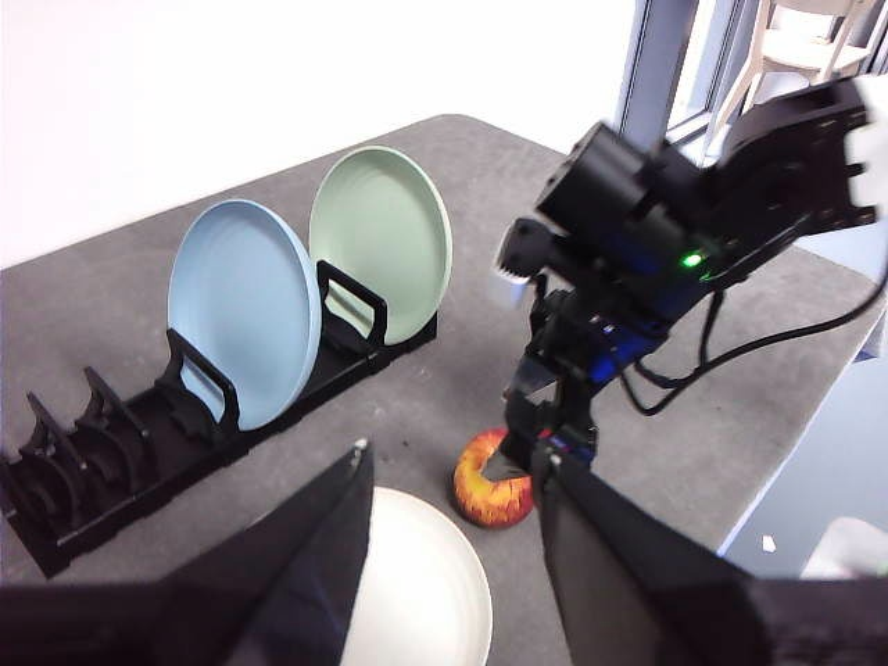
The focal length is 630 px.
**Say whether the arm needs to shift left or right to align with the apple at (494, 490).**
Right.

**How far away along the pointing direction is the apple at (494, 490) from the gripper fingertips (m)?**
0.292 m.

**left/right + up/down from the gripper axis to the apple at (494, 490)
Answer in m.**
Right 0.031 m, down 0.207 m.

